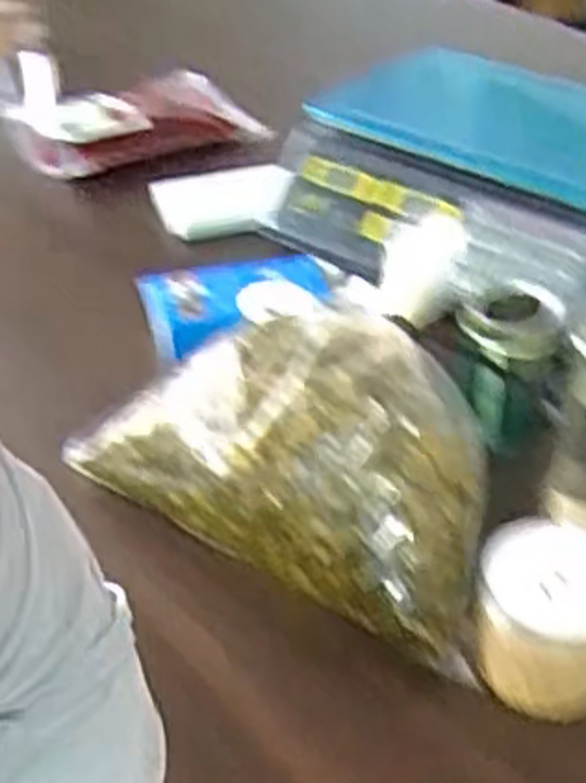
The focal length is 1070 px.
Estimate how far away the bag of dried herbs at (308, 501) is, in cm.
70.7
